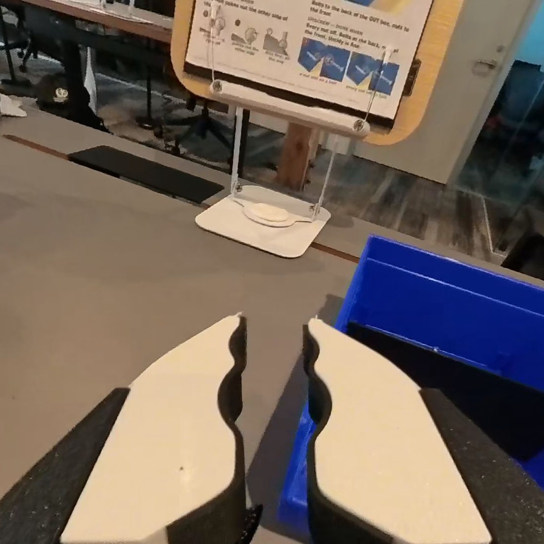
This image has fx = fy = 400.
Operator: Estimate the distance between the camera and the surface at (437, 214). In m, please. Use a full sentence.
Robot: The z-distance from the camera to the surface at (437, 214) is 3.10 m.
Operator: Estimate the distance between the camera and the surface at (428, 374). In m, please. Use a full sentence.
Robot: The z-distance from the camera to the surface at (428, 374) is 0.32 m.
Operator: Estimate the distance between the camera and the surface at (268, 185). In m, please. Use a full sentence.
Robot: The z-distance from the camera to the surface at (268, 185) is 2.85 m.
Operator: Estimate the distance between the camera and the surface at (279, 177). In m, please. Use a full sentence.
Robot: The z-distance from the camera to the surface at (279, 177) is 2.88 m.
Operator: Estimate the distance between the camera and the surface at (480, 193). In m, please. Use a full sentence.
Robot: The z-distance from the camera to the surface at (480, 193) is 3.80 m.
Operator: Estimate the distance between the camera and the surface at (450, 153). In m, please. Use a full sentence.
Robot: The z-distance from the camera to the surface at (450, 153) is 3.72 m.
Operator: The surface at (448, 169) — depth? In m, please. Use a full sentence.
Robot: The distance between the lens and the surface at (448, 169) is 3.77 m.
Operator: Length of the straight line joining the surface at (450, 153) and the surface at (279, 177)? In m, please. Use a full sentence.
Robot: The surface at (279, 177) lies at a distance from the surface at (450, 153) of about 1.75 m.
